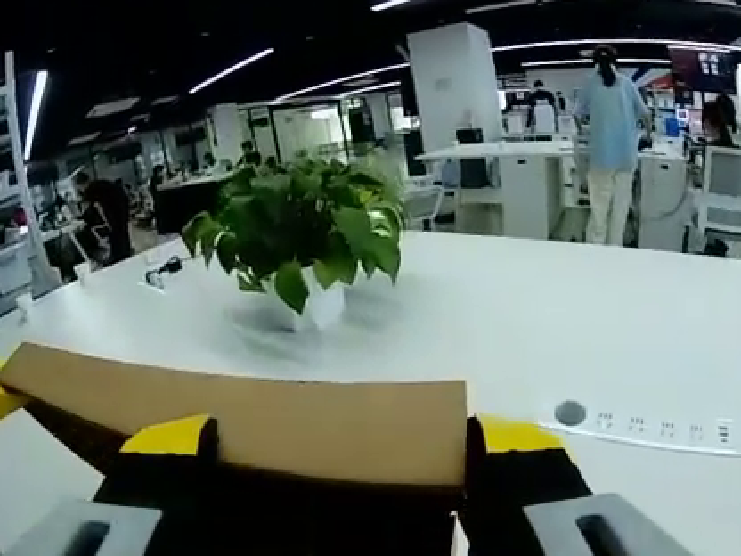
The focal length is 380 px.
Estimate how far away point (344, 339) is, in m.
0.613
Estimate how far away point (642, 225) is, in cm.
205.9
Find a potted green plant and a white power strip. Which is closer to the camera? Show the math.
Potted green plant: at (296, 227), depth ≈ 54.1 cm
White power strip: at (610, 423), depth ≈ 31.1 cm
Depths: 31.1 < 54.1
Closer: white power strip
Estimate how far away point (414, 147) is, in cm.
530.4
